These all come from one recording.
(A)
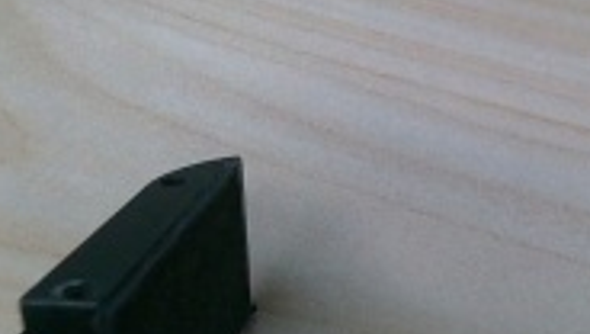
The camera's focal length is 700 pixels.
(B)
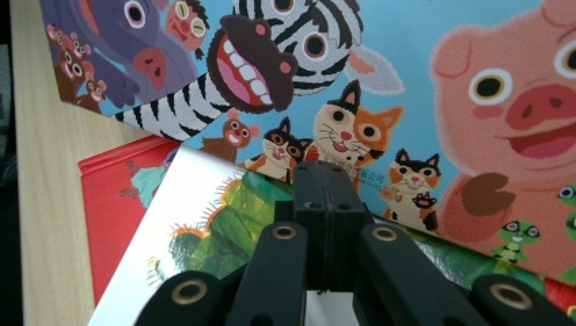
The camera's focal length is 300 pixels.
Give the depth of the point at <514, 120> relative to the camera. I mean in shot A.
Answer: Around 11.3 cm
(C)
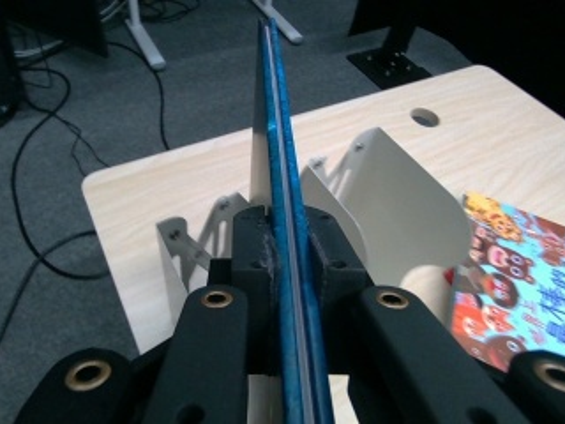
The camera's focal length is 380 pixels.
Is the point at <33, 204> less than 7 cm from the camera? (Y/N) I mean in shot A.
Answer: N
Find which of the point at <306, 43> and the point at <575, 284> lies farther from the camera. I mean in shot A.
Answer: The point at <306, 43>
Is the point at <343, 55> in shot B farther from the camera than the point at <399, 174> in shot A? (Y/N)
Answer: N
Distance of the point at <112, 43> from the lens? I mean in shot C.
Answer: Around 178.6 cm
